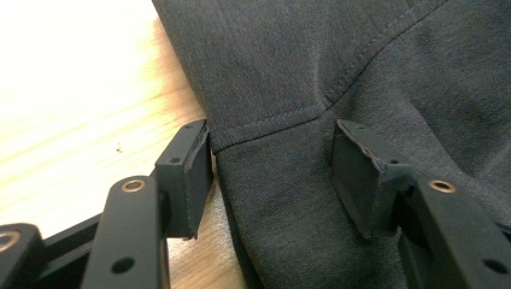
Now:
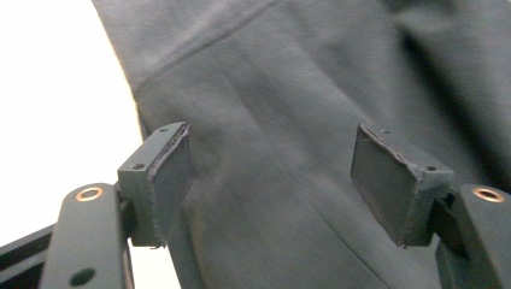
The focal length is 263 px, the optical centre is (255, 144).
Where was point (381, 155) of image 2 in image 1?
on the gripper
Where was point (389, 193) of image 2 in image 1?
on the gripper
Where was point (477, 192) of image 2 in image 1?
on the gripper
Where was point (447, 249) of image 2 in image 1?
on the gripper
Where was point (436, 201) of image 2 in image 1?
on the gripper
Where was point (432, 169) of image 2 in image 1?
on the gripper
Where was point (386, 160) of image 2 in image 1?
on the gripper
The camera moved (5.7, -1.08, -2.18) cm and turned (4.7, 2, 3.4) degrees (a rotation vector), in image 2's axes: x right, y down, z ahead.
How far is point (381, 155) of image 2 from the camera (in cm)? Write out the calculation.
In image 1: it moves with the camera, so can't triangulate
Depth ≈ 8.6 cm
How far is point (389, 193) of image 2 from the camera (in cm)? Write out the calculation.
In image 1: it moves with the camera, so can't triangulate
Depth ≈ 8.1 cm
